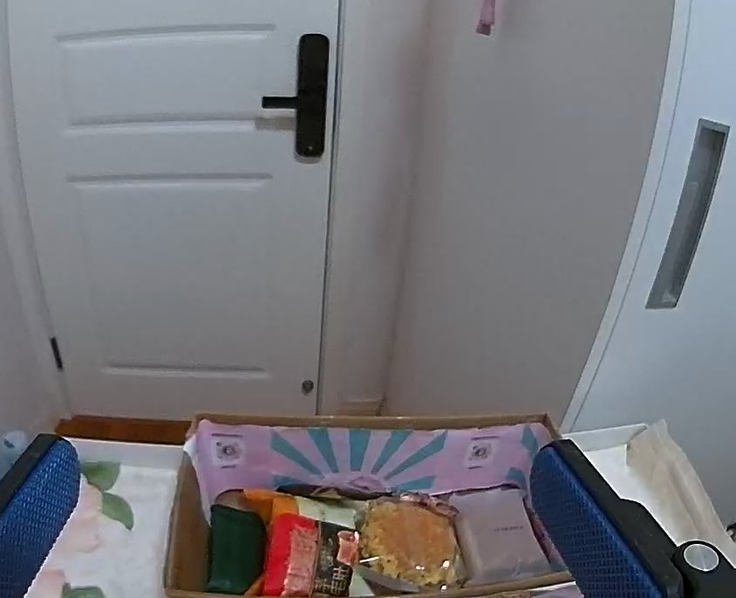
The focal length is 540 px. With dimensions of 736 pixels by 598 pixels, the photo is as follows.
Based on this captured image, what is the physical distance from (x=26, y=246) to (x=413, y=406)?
102.6 cm

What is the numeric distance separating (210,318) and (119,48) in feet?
2.300

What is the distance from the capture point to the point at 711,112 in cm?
39.6

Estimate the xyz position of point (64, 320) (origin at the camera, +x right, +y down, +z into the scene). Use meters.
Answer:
(-0.799, 0.061, 1.263)

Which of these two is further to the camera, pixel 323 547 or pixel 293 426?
pixel 293 426

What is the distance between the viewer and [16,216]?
3.549 feet

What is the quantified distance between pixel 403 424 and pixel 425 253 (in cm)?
72.6

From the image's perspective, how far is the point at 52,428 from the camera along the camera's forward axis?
4.505 feet

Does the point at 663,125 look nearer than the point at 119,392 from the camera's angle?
Yes

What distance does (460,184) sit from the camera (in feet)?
2.970

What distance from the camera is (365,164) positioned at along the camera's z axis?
3.872ft

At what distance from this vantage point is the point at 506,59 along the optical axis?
0.680 m

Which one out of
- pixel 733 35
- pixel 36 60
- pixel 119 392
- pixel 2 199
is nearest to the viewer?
pixel 733 35

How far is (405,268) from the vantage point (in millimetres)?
1301

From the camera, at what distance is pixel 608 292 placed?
0.485 m

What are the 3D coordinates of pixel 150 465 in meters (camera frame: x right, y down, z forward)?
(-0.204, 0.161, 0.464)

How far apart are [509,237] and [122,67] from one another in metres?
0.859

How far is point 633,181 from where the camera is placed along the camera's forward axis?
0.437 metres

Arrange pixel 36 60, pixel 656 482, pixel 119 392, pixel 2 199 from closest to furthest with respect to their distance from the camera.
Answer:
pixel 656 482 < pixel 36 60 < pixel 2 199 < pixel 119 392

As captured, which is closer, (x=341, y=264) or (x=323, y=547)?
(x=323, y=547)

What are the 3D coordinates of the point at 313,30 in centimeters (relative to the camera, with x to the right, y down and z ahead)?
(-10.2, -55.5, 100.9)

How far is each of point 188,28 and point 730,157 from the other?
3.266ft

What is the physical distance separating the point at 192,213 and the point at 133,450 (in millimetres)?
822
